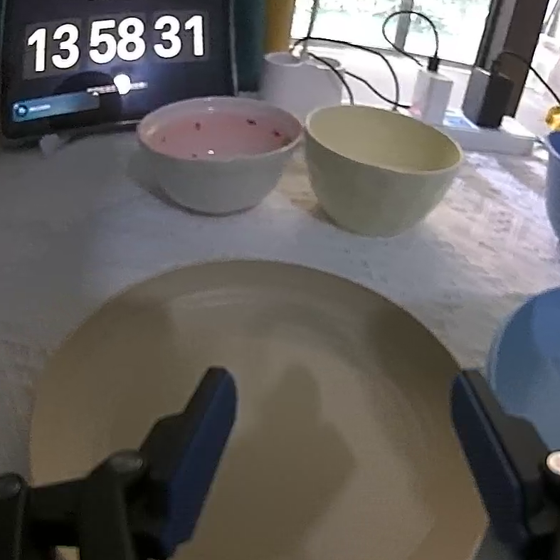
**What's the distance to the tablet at <119, 48> from the camera position, in m? Roughly is fine. Reply in plain English.**
It's about 0.35 metres away.

**Do you know how wide the cream bowl at <378, 173> is, in m? Roughly is fine. Reply in plain English.**
0.10 metres

**If I'm looking through this camera, how far away is the cream plate at <307, 322>, in m? Roughly is fine. Reply in plain English.**
That's 0.23 metres.

